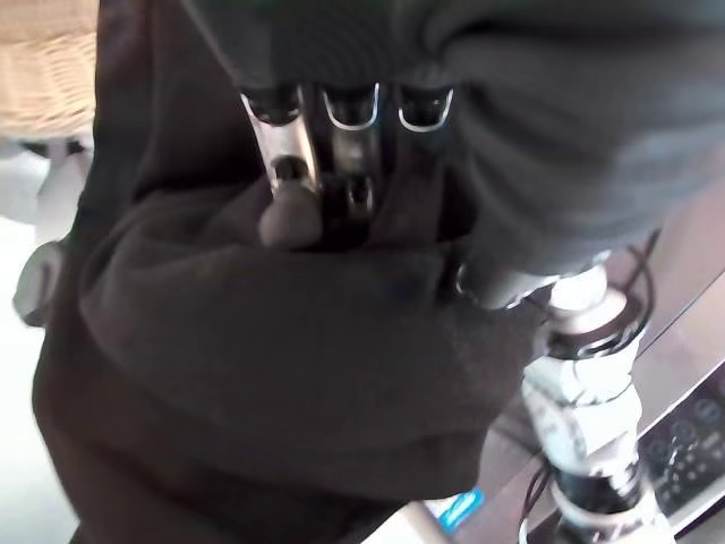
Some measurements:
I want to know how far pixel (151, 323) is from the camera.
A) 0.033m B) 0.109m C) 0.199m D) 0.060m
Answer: B)
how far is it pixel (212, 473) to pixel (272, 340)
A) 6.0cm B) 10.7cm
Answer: A)
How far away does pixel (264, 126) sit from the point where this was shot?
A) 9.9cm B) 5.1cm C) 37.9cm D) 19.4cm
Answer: A)
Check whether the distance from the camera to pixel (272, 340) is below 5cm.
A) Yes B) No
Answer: B)
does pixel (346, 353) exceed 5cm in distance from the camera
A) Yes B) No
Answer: A)
